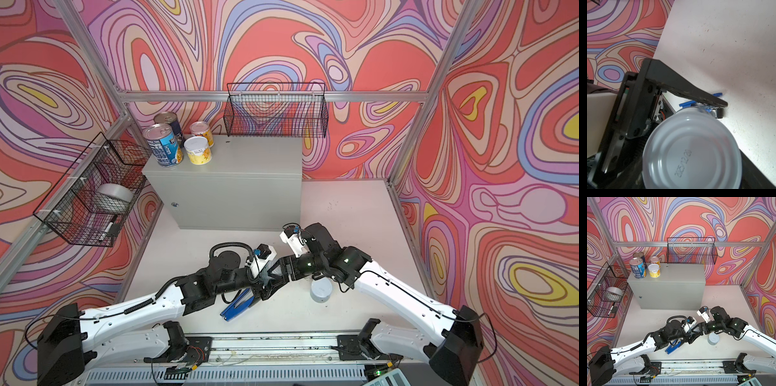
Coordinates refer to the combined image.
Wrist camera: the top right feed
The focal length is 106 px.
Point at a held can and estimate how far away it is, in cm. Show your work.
Location: (692, 152)
Endpoints: (644, 148), (738, 148)
Span in the image = 738 − 644 = 94 px
True span ≈ 7.0 cm
Distance from the camera = focal length × true span ÷ span in the image = 106 × 7.0 ÷ 94 = 7.9 cm
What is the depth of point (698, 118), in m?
0.078
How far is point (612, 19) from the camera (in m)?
0.477
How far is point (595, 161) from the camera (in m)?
0.094
